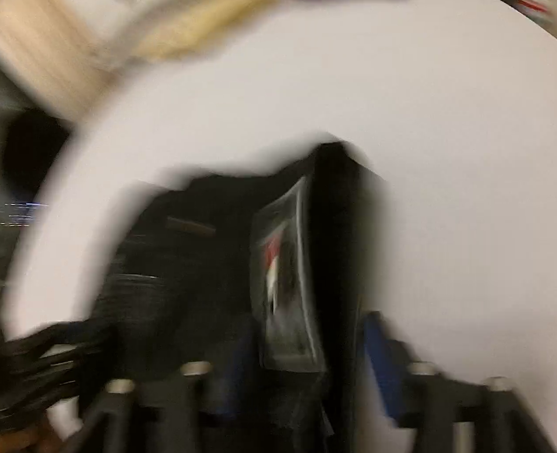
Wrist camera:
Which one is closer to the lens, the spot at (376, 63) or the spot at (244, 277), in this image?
The spot at (244, 277).
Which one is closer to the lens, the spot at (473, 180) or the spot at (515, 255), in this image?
The spot at (515, 255).
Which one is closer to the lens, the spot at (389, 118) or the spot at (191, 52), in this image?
The spot at (389, 118).
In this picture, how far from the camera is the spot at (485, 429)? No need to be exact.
Roughly 4 cm.
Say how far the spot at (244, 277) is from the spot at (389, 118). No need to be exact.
Roughly 16 cm.
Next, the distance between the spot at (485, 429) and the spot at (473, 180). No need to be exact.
Roughly 14 cm.
